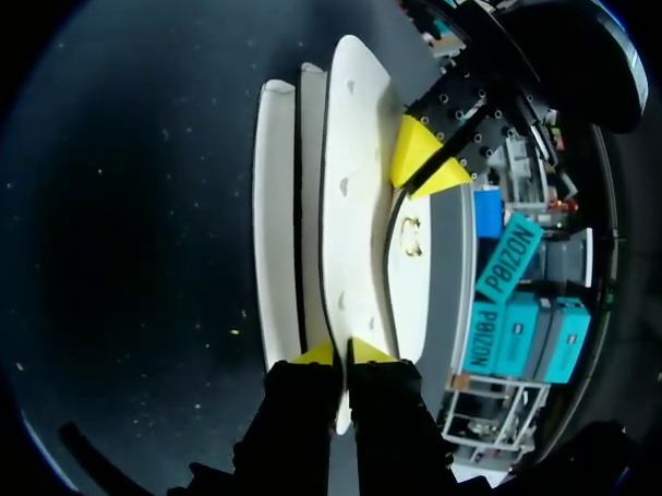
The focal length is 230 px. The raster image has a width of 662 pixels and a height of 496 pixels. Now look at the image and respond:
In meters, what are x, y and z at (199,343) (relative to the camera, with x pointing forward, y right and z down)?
(0.085, -0.059, 0.042)

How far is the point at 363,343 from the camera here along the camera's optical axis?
9.6 centimetres

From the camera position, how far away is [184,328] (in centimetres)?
8.0

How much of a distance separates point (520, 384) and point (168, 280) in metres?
3.293

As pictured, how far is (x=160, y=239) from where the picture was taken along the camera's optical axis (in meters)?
0.074

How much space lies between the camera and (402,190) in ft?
0.430

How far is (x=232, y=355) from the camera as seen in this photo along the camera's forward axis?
9.7cm

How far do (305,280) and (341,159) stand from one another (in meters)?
0.061

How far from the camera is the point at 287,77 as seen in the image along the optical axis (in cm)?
11.4

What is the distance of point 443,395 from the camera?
52.8 cm

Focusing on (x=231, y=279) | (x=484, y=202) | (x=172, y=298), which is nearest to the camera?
(x=172, y=298)

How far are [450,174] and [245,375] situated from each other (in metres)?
0.160

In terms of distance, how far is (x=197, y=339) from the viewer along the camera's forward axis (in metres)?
0.084

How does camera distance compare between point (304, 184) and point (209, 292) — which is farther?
point (304, 184)

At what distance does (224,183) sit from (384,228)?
3.40 inches

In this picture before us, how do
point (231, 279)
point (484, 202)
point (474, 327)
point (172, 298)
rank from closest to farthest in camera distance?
point (172, 298) → point (231, 279) → point (484, 202) → point (474, 327)

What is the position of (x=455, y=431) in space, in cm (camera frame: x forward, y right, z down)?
(225.0, 180.5, 273.3)

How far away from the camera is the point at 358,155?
0.100 m

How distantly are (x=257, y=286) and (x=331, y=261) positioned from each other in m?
0.043

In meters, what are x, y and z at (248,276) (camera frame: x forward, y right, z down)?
(0.106, -0.040, 0.013)

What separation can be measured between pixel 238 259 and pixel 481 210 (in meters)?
0.919

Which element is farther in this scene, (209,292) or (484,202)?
(484,202)

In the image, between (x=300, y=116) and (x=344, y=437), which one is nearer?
(x=300, y=116)
